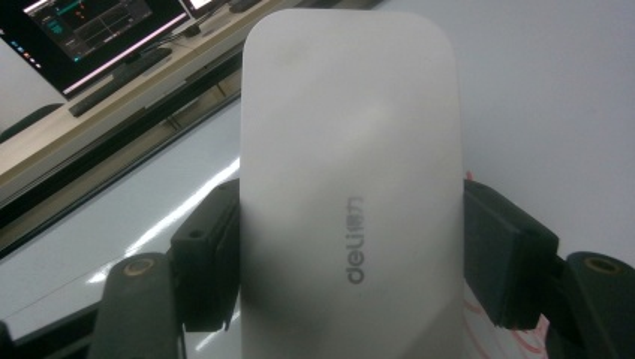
Query: What's the 3D distance the point at (444, 44) to the eraser at (352, 186)? (Unit: inches) Format: JSON
Result: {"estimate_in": 2.0}
Query: What depth would a depth sensor at the camera report for the eraser at (352, 186)? (Unit: inches) Format: JSON
Result: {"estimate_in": 3.5}
Query: Could you work out the distance between the point at (149, 277) and the point at (378, 241)? (Unit: inches) Format: JSON
Result: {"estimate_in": 2.2}
Query: Is it more than 2 in from the camera to the point at (378, 241)? Format: JSON
Result: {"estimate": true}
Query: Given the point at (63, 147) and the point at (327, 253), return the one closer to the camera. Format: JSON
Result: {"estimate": "point at (327, 253)"}
Query: Work out how far the point at (63, 147) is from the point at (364, 278). (Unit: inches) Format: JSON
Result: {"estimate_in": 53.6}
Query: Depth estimate for the point at (364, 278), please. (Unit: inches) Format: JSON
Result: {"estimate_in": 3.4}
